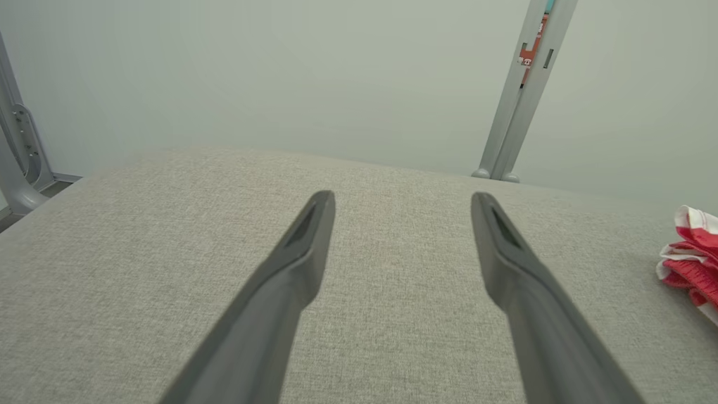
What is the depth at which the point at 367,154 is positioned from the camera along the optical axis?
734 mm

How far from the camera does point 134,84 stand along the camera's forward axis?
0.71 m

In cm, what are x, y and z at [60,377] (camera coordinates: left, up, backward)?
(15.4, -9.1, -18.7)

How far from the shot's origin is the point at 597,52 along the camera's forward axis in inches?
22.36

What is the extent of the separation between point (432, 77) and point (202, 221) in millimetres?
498

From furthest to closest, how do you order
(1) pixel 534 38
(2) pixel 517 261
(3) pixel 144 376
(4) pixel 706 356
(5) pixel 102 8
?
(5) pixel 102 8
(1) pixel 534 38
(4) pixel 706 356
(3) pixel 144 376
(2) pixel 517 261

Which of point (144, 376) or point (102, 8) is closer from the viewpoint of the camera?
point (144, 376)

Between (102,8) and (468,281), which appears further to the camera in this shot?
(102,8)

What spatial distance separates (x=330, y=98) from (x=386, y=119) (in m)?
0.12

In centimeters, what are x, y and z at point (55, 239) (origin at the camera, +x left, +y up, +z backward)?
(23.1, -2.9, -27.7)

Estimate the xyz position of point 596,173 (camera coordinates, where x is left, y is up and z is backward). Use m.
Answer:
(-0.520, 0.062, -0.697)

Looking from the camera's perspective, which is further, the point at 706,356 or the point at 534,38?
the point at 534,38

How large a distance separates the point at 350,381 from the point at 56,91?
2.932ft

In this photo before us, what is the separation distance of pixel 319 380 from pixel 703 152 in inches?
35.44

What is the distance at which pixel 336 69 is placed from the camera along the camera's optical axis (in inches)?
25.40

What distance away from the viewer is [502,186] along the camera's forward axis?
0.41m

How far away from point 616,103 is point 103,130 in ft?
3.53

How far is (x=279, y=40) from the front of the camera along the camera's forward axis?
2.065 ft

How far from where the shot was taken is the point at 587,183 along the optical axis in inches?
28.06

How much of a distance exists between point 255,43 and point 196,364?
26.77 inches

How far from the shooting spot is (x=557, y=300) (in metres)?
0.07

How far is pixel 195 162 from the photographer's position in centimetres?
38.6

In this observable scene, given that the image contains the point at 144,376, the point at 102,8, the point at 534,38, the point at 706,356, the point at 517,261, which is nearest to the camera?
the point at 517,261
